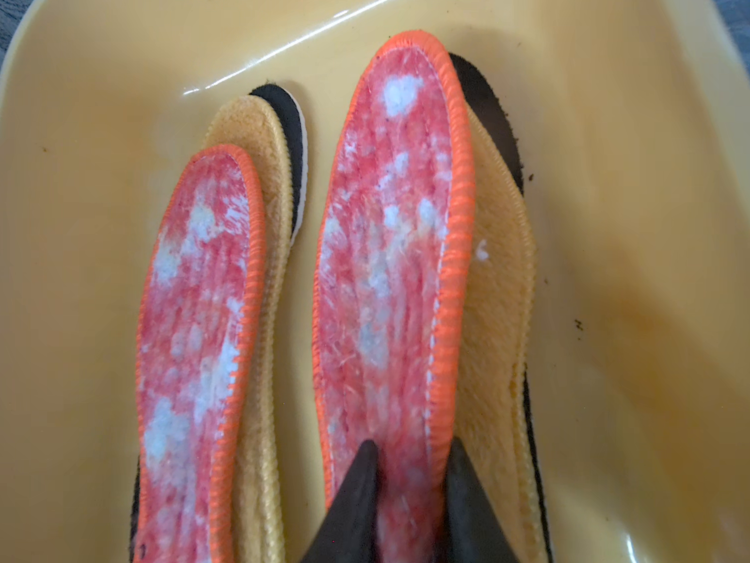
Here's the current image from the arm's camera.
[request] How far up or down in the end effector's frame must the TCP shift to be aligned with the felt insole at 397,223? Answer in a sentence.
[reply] The TCP, moving up or down in the gripper frame to center on the felt insole at 397,223, needs to go 5.4 cm up.
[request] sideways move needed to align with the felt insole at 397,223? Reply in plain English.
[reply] Roughly 0.4 cm to the left for the felt insole at 397,223.
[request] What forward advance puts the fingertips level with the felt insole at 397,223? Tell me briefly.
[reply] About 3.4 cm.
